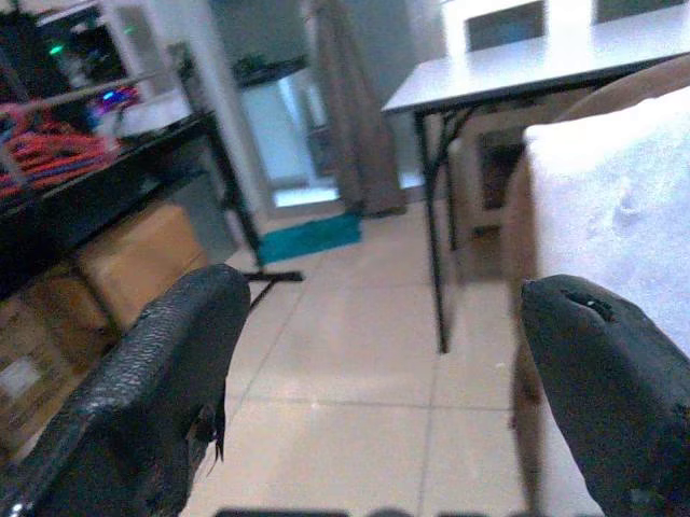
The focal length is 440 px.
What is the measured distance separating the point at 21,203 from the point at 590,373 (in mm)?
1315

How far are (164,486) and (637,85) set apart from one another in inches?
32.14

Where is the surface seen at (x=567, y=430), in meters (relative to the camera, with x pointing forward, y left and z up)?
(0.088, -0.043, -0.035)

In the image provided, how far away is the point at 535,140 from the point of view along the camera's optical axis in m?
0.52

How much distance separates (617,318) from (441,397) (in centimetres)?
110.8

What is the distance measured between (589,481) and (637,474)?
0.057 ft

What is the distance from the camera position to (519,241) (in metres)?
0.57

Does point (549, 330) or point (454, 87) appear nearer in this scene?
point (549, 330)

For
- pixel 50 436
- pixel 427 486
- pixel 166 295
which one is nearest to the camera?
pixel 50 436

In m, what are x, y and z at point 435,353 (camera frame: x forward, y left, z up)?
(1.241, -0.234, -0.273)

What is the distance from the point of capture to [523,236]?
567 mm

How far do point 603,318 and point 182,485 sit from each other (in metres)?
0.07

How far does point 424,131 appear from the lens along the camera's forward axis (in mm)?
950

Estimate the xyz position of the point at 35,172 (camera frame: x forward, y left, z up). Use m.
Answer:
(1.047, 0.754, 0.199)

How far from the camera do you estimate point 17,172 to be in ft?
3.32

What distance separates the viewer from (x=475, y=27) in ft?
4.35

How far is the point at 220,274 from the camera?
9.7 cm

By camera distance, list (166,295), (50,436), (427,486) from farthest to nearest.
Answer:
(427,486)
(166,295)
(50,436)

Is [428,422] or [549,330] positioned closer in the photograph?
[549,330]

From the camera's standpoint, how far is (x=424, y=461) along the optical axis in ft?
3.23

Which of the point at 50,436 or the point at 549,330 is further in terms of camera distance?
the point at 549,330

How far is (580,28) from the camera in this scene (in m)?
1.20
